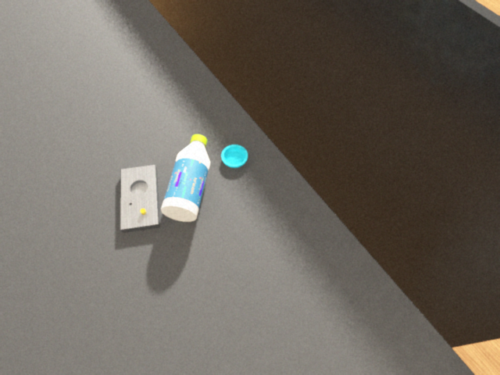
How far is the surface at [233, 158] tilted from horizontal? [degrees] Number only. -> 0
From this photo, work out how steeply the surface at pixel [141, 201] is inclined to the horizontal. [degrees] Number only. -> 0
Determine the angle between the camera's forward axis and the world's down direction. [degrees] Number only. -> 29
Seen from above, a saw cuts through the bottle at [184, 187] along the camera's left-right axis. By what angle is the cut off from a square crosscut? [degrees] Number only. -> 8
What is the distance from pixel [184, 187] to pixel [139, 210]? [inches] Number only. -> 4
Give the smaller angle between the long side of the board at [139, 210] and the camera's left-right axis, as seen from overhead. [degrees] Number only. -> 80
